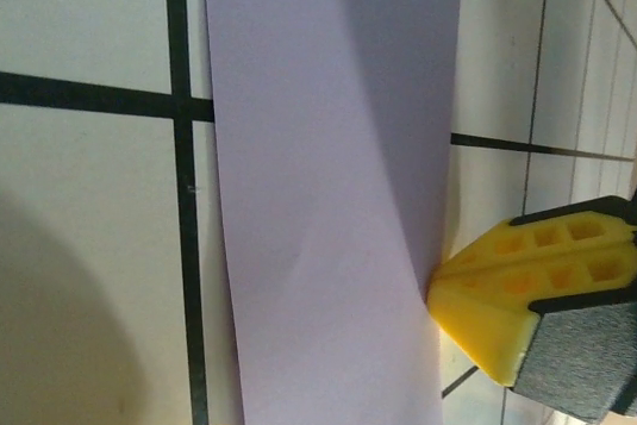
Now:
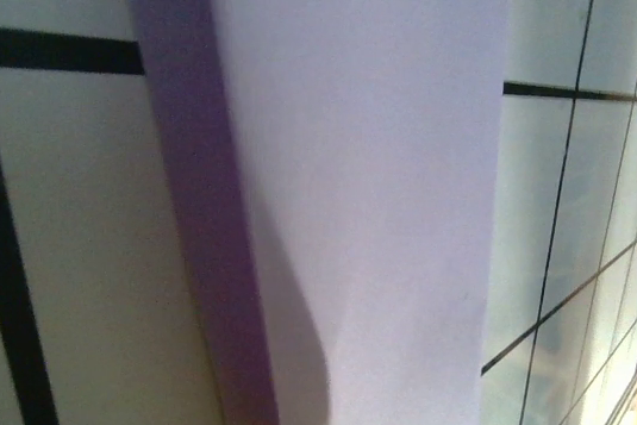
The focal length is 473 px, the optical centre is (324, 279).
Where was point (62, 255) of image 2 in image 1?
[217, 240]
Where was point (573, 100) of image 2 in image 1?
[528, 152]
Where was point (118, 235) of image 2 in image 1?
[246, 230]
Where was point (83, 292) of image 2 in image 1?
[225, 267]
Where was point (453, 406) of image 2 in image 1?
[447, 400]
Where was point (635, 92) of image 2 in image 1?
[575, 147]
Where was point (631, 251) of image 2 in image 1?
hidden
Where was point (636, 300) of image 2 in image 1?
hidden
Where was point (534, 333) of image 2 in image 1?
hidden
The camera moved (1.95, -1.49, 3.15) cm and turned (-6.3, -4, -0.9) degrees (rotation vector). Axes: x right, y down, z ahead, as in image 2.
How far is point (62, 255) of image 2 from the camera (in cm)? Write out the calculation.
Match in image 1: (217, 240)
Lens distortion: small
Without the rotation = (217, 240) rotated by (6.3, 4, 0.9) degrees = (251, 186)
Disparity in x = 251 - 62 = 189 px
Pixels from centre = 251 - 324 = -73 px
Depth = (focal length × move right - pixels from centre × move ahead) / disparity = (473 × 1.95 - (-73) × 3.15) / 189 = (922.35 - (-229.95)) / 189 = 1152.3 / 189 = 6.1 cm
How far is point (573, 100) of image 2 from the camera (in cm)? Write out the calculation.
Match in image 1: (528, 152)
Lens distortion: small
Without the rotation = (528, 152) rotated by (6.3, 4, 0.9) degrees = (580, 93)
Disparity in x = 580 - 573 = 7 px, too small to triangulate
Estimated depth ≈ 18.5 cm
